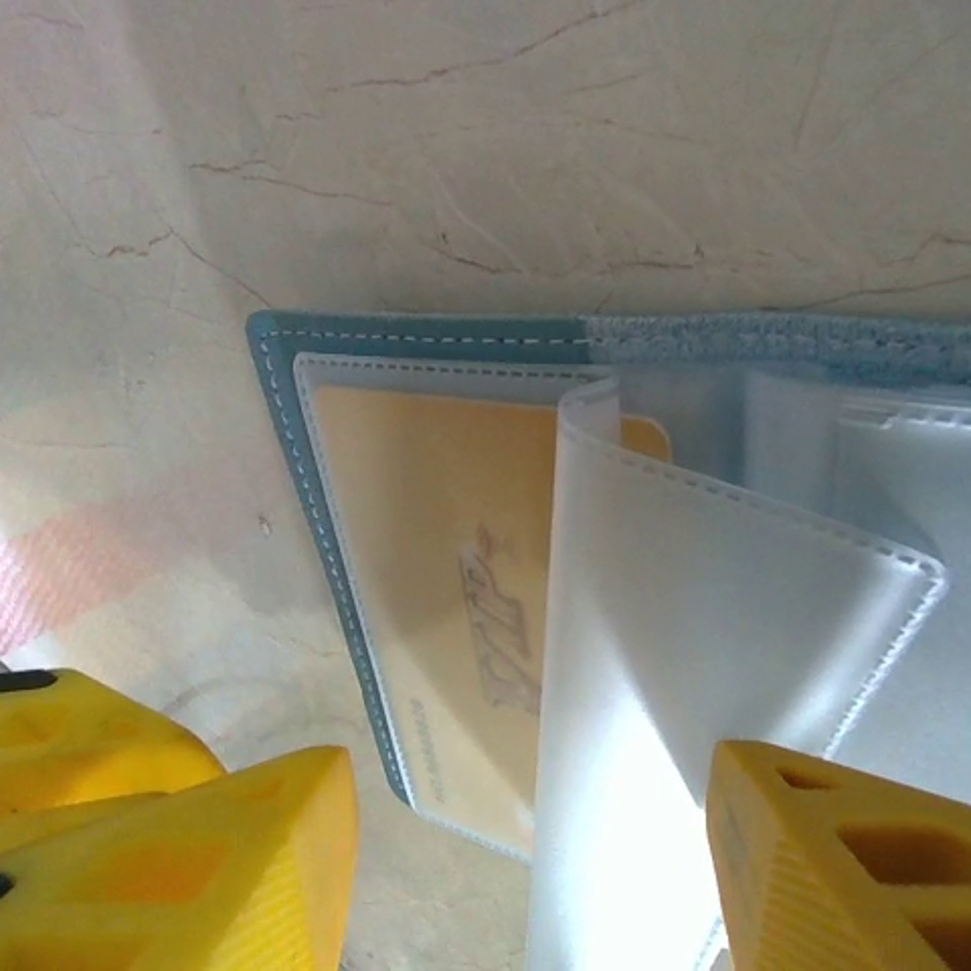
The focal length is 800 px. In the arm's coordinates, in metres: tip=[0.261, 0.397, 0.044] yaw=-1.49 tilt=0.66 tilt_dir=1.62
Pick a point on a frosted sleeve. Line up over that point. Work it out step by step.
Frosted sleeve: pixel (688, 650)
Going straight down, the gripper lands at: (592, 724)
Gap right in the picture ≈ 0.011 m
Gap up in the picture ≈ 0.015 m
Picture right, in the arm's axes = (cos(yaw), sin(yaw)) = (cos(-1.49), sin(-1.49)) = (0.081, -0.997)
Picture up, in the arm's axes = (-sin(yaw), cos(yaw)) = (0.997, 0.081)
Move = gap right · picture right + gap up · picture up = 0.011 · (0.081, -0.997) + 0.015 · (0.997, 0.081) = (0.016, -0.010) m
Target = tip + move = (0.261, 0.397) + (0.016, -0.010) = (0.277, 0.387) m
Length of the move = √(0.016² + (-0.010)²) = 0.019 m
Lined up before moving (within 0.02 m)? 0.019 < 0.02, so yes
